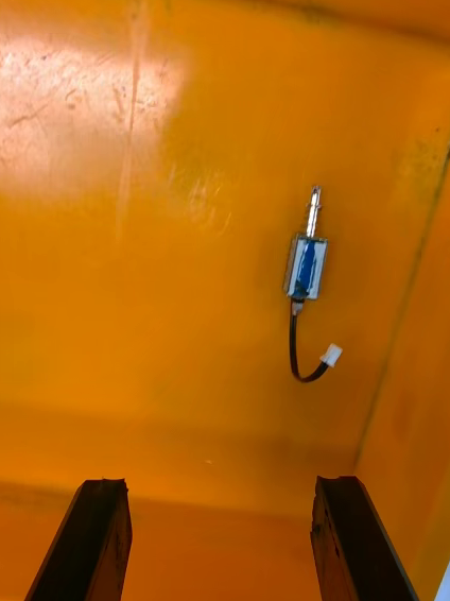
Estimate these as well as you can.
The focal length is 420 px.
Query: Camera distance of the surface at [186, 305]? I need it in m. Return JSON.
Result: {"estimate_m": 0.218}
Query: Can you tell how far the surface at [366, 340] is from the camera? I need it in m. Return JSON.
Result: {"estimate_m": 0.227}
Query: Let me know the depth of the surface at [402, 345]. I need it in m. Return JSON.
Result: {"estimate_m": 0.222}
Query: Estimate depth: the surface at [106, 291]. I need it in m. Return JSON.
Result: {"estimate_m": 0.215}
